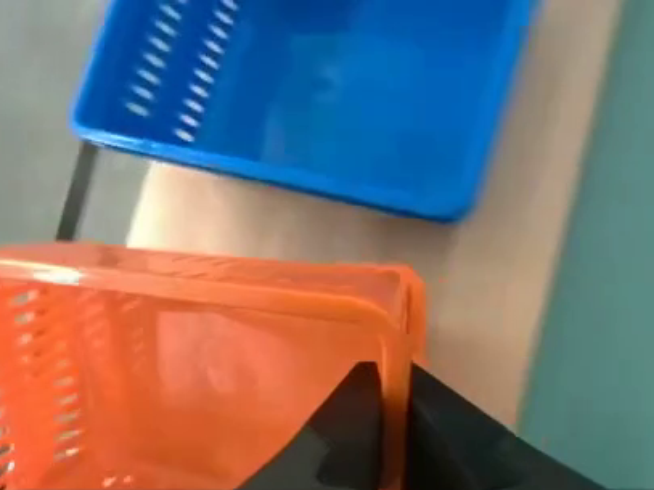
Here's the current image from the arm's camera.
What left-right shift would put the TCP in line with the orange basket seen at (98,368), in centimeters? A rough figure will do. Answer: Left 9 centimeters
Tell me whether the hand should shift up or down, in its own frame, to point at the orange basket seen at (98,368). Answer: Down
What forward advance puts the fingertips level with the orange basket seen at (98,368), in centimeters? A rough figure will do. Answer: About 6 centimeters
